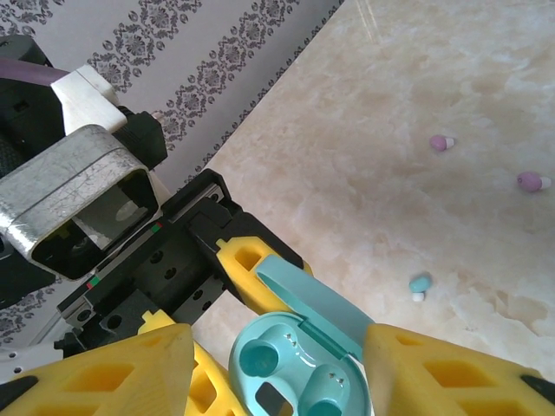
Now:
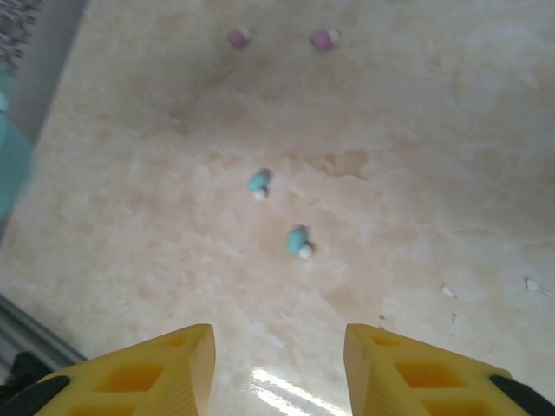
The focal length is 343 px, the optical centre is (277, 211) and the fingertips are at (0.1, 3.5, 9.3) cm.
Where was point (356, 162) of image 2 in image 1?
[532, 313]
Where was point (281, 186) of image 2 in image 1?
[440, 297]
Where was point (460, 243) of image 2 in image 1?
out of view
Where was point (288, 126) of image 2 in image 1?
[466, 245]
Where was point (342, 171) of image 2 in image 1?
[512, 314]
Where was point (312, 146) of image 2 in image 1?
[486, 275]
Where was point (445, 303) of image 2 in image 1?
out of view
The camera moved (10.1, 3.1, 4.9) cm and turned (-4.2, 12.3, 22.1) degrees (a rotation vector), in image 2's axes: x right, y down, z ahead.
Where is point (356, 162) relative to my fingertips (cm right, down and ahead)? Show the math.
Match in image 1: (532, 313)
Lens distortion: small
Corrected for the turn = (532, 313) rotated by (4.2, -12.3, -22.1) degrees = (444, 200)
Parallax in x = 444 - 356 = 88 px
Pixels from centre = 444 - 277 = 167 px
Depth = (focal length · move right - pixels from centre · move ahead) / parallax = (343 · 10.1 - 167 · 4.9) / 88 = (3464.3 - 818.3) / 88 = 2646 / 88 = 30.1 cm
Right of the camera = (x - centre x) · depth / focal length = (356 - 277) · 30.1 / 343 = 6.9 cm
Down from the camera = (y - centre y) · depth / focal length = (162 - 211) · 30.1 / 343 = -4.3 cm
Offset = (right, down, depth) - fingertips = (6.9, -4.3, 30.1) - (0.1, 3.5, 9.3) = (6.8, -7.8, 20.8) cm
Between the fingers? no
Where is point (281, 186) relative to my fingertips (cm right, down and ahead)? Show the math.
Match in image 1: (440, 297)
Lens distortion: small
Corrected for the turn = (440, 297) rotated by (4.2, -12.3, -22.1) degrees = (371, 217)
Parallax in x = 371 - 281 = 90 px
Pixels from centre = 371 - 277 = 94 px
Depth = (focal length · move right - pixels from centre · move ahead) / parallax = (343 · 10.1 - 94 · 4.9) / 90 = (3464.3 - 460.6) / 90 = 3003.7 / 90 = 33.4 cm
Right of the camera = (x - centre x) · depth / focal length = (281 - 277) · 33.4 / 343 = 0.4 cm
Down from the camera = (y - centre y) · depth / focal length = (186 - 211) · 33.4 / 343 = -2.4 cm
Offset = (right, down, depth) - fingertips = (0.4, -2.4, 33.4) - (0.1, 3.5, 9.3) = (0.3, -5.9, 24.1) cm
Between the fingers? no
